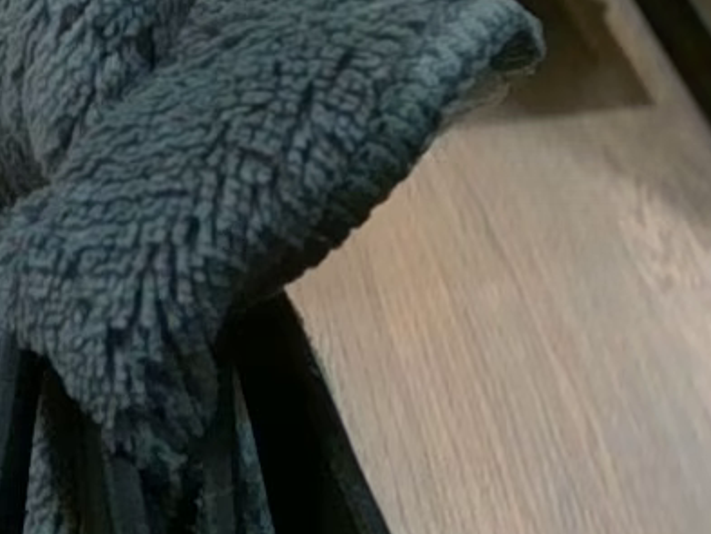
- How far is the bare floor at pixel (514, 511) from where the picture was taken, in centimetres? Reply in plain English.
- The bare floor at pixel (514, 511) lies at roughly 84.7cm from the camera.
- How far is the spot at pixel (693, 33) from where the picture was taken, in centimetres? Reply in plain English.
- The spot at pixel (693, 33) lies at roughly 108.7cm from the camera.
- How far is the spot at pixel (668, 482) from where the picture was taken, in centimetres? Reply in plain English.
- The spot at pixel (668, 482) lies at roughly 88.8cm from the camera.
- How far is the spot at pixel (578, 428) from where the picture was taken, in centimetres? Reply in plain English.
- The spot at pixel (578, 428) lies at roughly 89.9cm from the camera.
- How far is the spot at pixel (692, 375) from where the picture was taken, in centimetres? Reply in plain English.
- The spot at pixel (692, 375) lies at roughly 94.9cm from the camera.
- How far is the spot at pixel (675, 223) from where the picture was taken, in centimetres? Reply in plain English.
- The spot at pixel (675, 223) lies at roughly 103.5cm from the camera.
